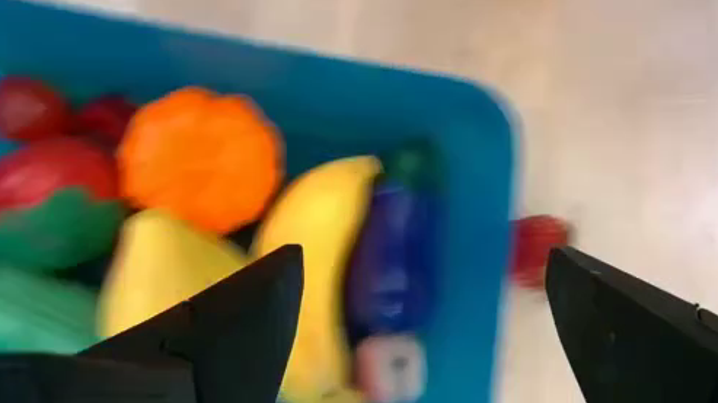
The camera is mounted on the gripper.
Point column 382, row 56 and the banana @ column 315, row 252 are 0.098 m apart.
Point column 140, row 76 and point column 243, row 64 are 0.042 m apart.
The purple eggplant @ column 388, row 259 and point column 660, row 5 are 0.197 m apart.
Point column 551, row 207 and point column 663, row 274 are 0.064 m apart.
